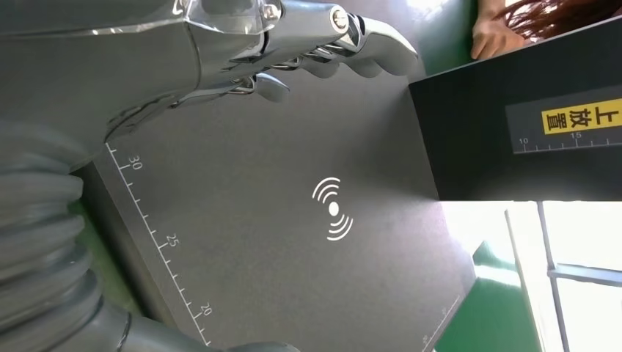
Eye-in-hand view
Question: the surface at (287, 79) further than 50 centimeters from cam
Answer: No.

